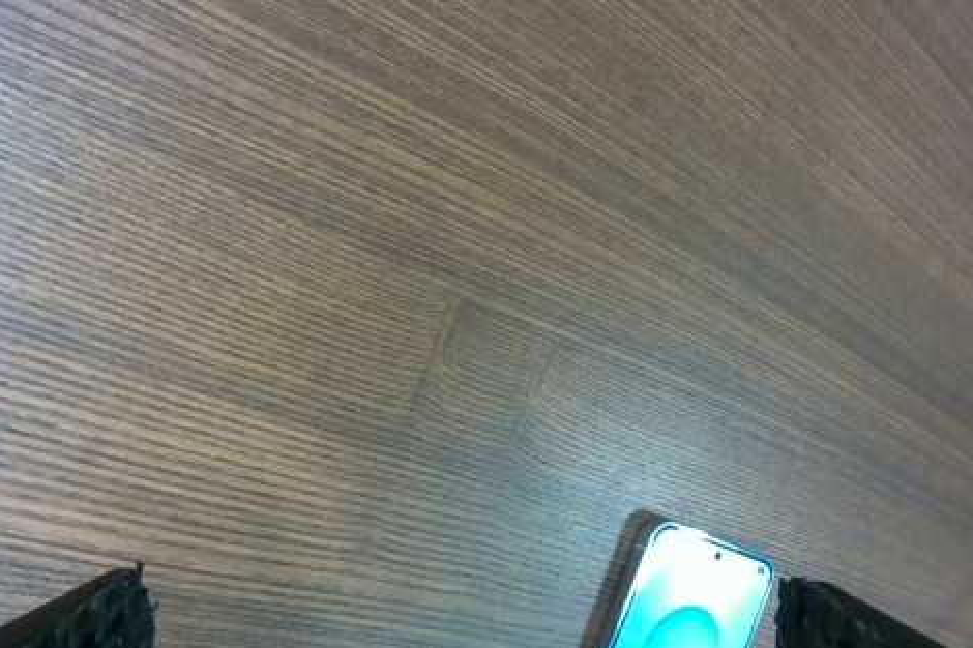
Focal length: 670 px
I need the distance from the fingertips to the phone. Use centimetres.

18.3 centimeters in a straight line.

